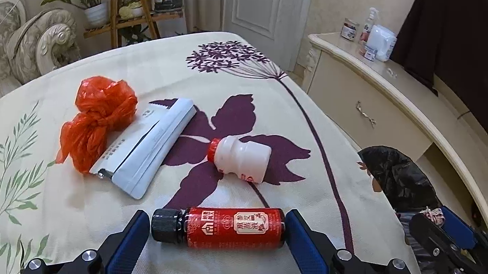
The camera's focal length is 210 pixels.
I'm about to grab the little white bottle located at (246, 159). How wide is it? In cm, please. 2.0 cm
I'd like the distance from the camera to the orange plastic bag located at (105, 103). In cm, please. 14.1 cm
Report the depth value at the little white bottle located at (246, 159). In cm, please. 12.7 cm
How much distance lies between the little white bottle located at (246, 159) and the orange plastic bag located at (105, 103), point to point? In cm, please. 11.4 cm
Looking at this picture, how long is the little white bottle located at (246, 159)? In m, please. 0.039 m
